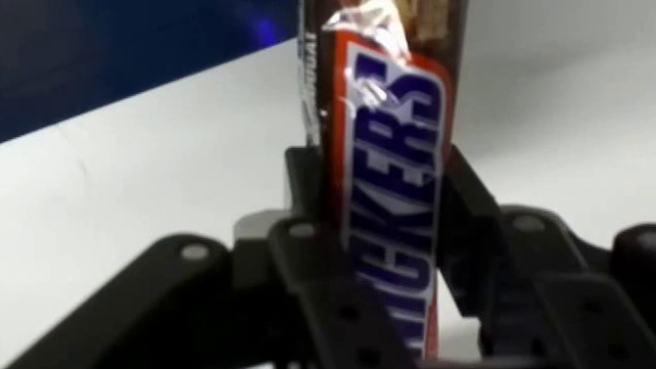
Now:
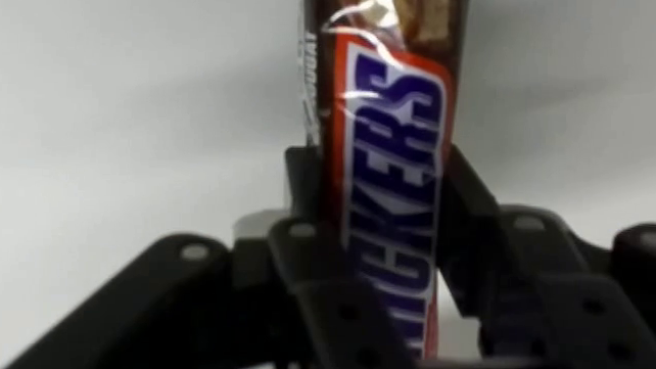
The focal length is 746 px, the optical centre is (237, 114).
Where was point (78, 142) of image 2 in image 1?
[196, 213]
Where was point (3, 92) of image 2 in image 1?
[148, 181]
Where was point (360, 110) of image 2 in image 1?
moved
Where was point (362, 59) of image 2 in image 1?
moved
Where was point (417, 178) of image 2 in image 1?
on the gripper
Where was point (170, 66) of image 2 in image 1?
[270, 161]
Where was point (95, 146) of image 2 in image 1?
[208, 216]
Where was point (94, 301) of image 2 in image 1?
on the gripper
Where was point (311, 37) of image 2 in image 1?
on the gripper
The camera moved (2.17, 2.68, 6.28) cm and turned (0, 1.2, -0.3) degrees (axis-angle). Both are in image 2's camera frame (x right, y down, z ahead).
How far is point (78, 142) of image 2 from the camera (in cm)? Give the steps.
Match in image 1: (196, 213)
Lens distortion: small
With the camera's turn undone = (196, 213) rotated by (0, -1.2, 0.3) degrees = (180, 213)
Disparity in x = 180 - 78 = 102 px
Pixels from centre = 180 - 237 = -57 px
Depth = (focal length × move right - pixels from centre × move ahead) / disparity = (746 × 2.17 - (-57) × 6.28) / 102 = (1618.82 - (-357.96)) / 102 = 1976.78 / 102 = 19.4 cm
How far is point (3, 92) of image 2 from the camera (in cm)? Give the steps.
Match in image 1: (148, 181)
Lens distortion: small
With the camera's turn undone = (148, 181) rotated by (0, -1.2, 0.3) degrees = (132, 181)
Disparity in x = 132 - 3 = 129 px
Pixels from centre = 132 - 237 = -105 px
Depth = (focal length × move right - pixels from centre × move ahead) / disparity = (746 × 2.17 - (-105) × 6.28) / 129 = (1618.82 - (-659.4)) / 129 = 2278.22 / 129 = 17.7 cm
